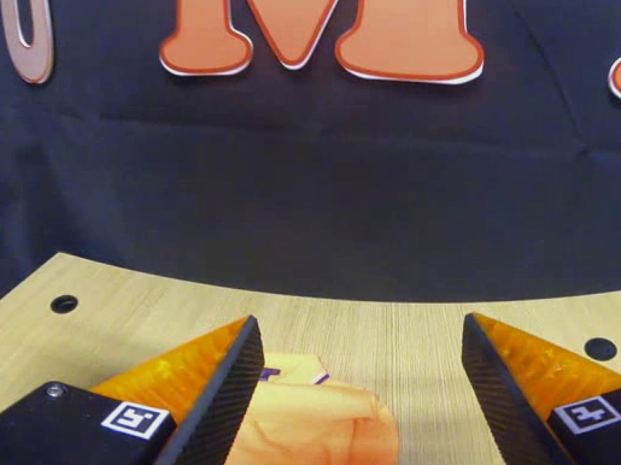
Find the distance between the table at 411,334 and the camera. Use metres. Around 0.503 metres.
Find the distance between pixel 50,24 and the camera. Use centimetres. Around 37.8 centimetres.
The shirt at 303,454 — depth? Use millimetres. Around 336 millimetres.
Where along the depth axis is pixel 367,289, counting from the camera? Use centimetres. Around 56.0 centimetres.
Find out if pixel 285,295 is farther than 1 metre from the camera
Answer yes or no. No.
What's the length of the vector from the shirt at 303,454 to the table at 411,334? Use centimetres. Around 24.4 centimetres.
